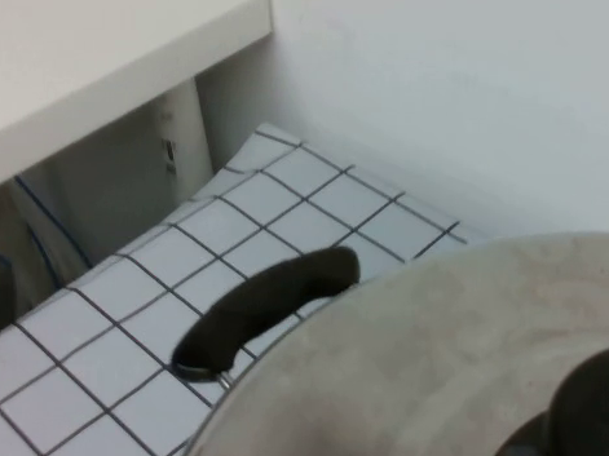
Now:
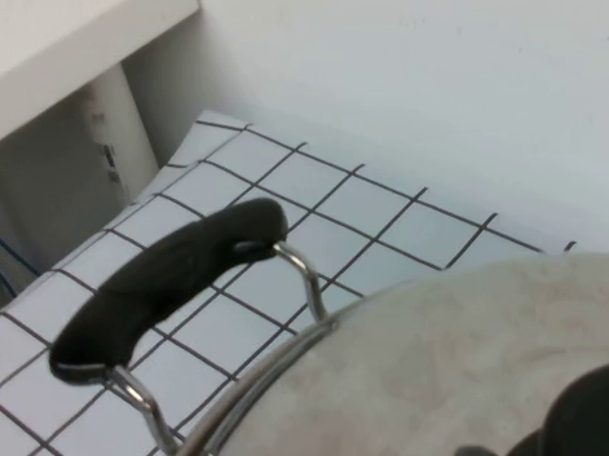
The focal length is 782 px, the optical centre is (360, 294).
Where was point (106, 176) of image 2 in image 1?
[164, 167]
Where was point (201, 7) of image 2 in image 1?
[273, 31]
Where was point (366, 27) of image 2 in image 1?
[424, 76]
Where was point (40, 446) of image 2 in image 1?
[103, 412]
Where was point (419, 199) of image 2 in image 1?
[451, 232]
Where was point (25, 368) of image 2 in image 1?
[93, 341]
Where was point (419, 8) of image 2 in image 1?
[475, 68]
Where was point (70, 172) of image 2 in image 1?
[128, 158]
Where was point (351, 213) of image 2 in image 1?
[388, 237]
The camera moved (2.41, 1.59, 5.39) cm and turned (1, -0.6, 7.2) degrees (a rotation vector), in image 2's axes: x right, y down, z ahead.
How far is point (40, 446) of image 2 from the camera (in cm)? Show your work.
Match in image 1: (103, 412)
Lens distortion: small
With the camera's turn undone = (103, 412) rotated by (-1, 0.6, -7.2) degrees = (129, 456)
Shift in x = 129 - 40 = 89 px
Pixels from centre = 129 - 360 = -231 px
Depth = (focal length * move right - pixels from centre * move ahead) / shift = (782 * 2.41 - (-231) * 5.39) / 89 = (1884.62 - (-1245.09)) / 89 = 3129.71 / 89 = 35.2 cm
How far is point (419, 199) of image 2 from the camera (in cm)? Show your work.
Match in image 1: (451, 232)
Lens distortion: small
With the camera's turn undone = (451, 232) rotated by (-1, 0.6, -7.2) degrees = (452, 234)
Shift in y = 234 - 199 = 35 px
Pixels from centre = 234 - 294 = -60 px
Depth = (focal length * move down - pixels from centre * move ahead) / shift = (782 * 1.59 - (-60) * 5.39) / 35 = (1243.38 - (-323.4)) / 35 = 1566.78 / 35 = 44.8 cm
